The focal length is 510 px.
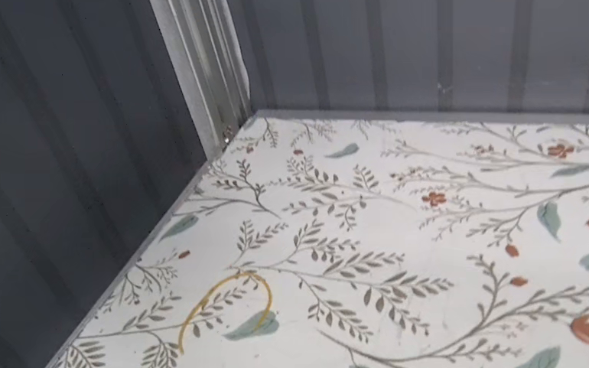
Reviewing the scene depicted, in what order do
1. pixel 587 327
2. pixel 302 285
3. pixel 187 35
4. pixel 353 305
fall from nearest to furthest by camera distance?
1. pixel 587 327
2. pixel 353 305
3. pixel 302 285
4. pixel 187 35

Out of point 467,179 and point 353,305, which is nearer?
point 353,305

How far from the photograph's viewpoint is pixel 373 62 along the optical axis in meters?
0.46

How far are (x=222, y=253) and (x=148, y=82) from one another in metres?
0.18

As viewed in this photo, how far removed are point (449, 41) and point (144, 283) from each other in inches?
11.38

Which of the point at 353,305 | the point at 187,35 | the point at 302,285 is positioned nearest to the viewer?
the point at 353,305

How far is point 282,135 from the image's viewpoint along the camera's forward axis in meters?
0.45

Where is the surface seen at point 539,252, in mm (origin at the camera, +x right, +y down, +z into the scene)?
(139, 37, 283)

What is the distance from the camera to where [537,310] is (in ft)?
0.83

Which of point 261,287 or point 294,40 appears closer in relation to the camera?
point 261,287

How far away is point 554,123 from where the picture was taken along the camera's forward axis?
375 mm

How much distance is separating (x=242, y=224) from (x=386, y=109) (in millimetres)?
189

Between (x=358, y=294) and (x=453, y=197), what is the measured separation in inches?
3.82

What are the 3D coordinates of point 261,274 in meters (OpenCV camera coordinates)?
(-0.020, 0.054, 0.319)

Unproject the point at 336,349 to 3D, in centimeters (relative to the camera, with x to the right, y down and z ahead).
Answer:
(2.3, 8.2, 26.1)

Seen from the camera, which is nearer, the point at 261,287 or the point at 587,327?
the point at 587,327

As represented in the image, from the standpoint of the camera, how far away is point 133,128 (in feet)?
1.43

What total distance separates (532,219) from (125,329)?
0.830 feet

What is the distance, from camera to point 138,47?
0.44 meters

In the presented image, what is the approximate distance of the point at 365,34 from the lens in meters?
0.45

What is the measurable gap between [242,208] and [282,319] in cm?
11.1

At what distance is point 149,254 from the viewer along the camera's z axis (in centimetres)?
36.0

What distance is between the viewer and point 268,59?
19.82 inches
